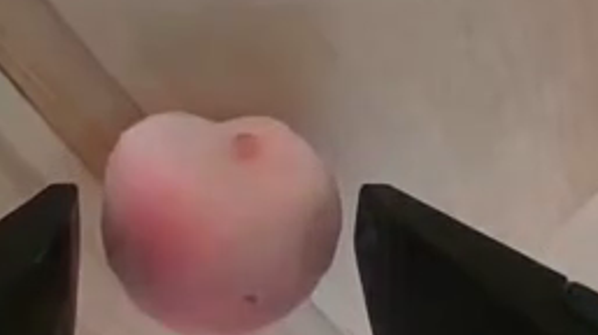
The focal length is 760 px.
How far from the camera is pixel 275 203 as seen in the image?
0.100m

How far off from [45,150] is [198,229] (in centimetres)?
3.0

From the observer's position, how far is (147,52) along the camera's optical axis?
112 millimetres

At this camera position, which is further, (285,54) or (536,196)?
(536,196)

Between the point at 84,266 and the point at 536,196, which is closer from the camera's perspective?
the point at 84,266

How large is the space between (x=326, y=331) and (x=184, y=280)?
0.155 ft

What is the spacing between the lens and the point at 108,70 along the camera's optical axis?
11.1 centimetres

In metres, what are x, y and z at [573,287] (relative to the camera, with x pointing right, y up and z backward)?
(0.026, -0.011, -0.082)

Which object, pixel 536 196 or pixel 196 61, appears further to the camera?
pixel 536 196

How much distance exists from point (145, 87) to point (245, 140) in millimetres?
21

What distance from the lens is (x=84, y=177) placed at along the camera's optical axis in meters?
0.114

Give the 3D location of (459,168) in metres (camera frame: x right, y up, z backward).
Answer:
(0.027, 0.000, -0.140)

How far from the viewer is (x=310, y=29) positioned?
121 millimetres

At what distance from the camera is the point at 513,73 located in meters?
0.138

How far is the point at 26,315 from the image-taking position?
7.4cm

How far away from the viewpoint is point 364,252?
4.20 inches

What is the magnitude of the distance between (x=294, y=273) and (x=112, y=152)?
0.100ft

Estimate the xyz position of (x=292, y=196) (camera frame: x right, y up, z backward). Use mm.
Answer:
(-1, -4, -101)

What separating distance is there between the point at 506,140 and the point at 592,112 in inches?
0.70

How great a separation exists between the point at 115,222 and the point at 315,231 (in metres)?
0.027

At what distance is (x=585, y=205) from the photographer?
0.504 ft
